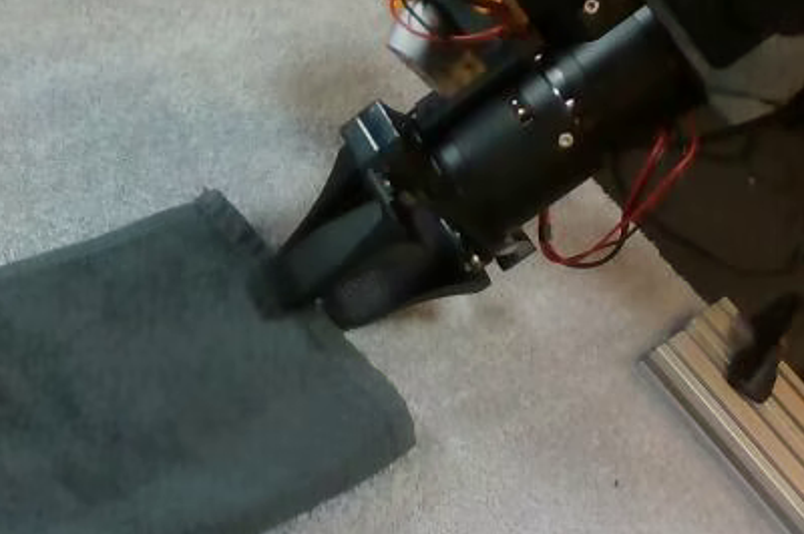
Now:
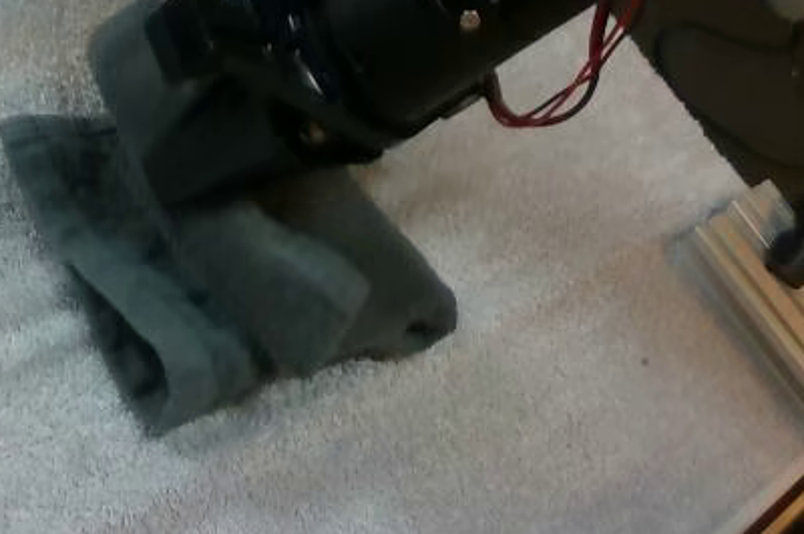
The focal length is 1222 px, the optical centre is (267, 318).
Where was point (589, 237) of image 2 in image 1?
[554, 361]
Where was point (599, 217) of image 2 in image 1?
[563, 341]
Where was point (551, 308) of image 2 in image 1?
[521, 433]
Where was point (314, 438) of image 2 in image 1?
out of view
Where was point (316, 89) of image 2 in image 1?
moved
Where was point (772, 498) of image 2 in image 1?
out of view
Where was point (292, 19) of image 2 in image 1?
moved
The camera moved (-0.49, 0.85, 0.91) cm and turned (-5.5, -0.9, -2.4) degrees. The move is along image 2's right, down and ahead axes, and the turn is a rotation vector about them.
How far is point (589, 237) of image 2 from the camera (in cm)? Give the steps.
Same point in image 1: (554, 361)
Lens distortion: small
Without the rotation = (554, 361) rotated by (5.5, 0.9, 2.4) degrees = (575, 256)
Shift in y = 256 − 237 = 19 px
Pixels from centre = 256 − 318 = -62 px
Depth = (focal length × move down − pixels from centre × move ahead) / shift = (1222 × 0.85 − (-62) × 0.91) / 19 = (1038.7 − (-56.42)) / 19 = 1095.12 / 19 = 57.6 cm
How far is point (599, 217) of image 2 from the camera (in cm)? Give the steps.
Same point in image 1: (563, 341)
Lens distortion: small
Without the rotation = (563, 341) rotated by (5.5, 0.9, 2.4) degrees = (585, 236)
Shift in y = 236 − 217 = 19 px
Pixels from centre = 236 − 318 = -82 px
Depth = (focal length × move down − pixels from centre × move ahead) / shift = (1222 × 0.85 − (-82) × 0.91) / 19 = (1038.7 − (-74.62)) / 19 = 1113.32 / 19 = 58.6 cm
